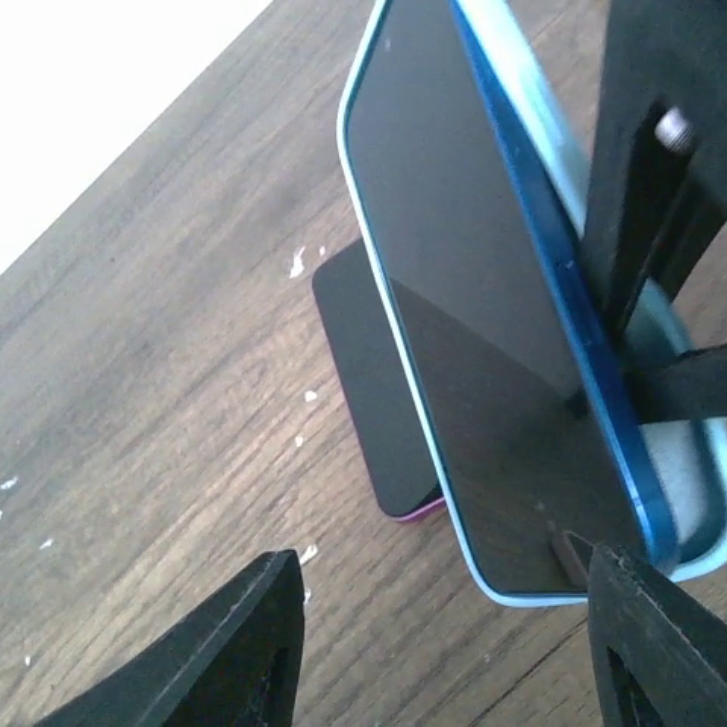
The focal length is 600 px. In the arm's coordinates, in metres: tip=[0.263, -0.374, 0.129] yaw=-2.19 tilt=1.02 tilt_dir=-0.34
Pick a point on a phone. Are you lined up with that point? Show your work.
Phone: pixel (464, 173)
Going straight down, the gripper lands at: (538, 620)
Offset right in the image: about 0.007 m, after correcting for the viewing angle (in raw pixels, the point is left of the landing spot)
Offset up in the image: about 0.086 m
Image right, in the arm's axes = (cos(yaw), sin(yaw)) = (cos(-2.19), sin(-2.19)) = (-0.580, -0.814)
Image up, in the arm's axes = (-sin(yaw), cos(yaw)) = (0.814, -0.580)
Move = offset right * image right + offset up * image up = 0.007 * (-0.580, -0.814) + 0.086 * (0.814, -0.580) = (0.066, -0.056) m
Target = tip + move = (0.263, -0.374) + (0.066, -0.056) = (0.329, -0.430) m
Distance to move = sqrt(0.066^2 + (-0.056)^2) = 0.087 m
Lined up (within 0.02 m)? 0.087 >= 0.02, so no
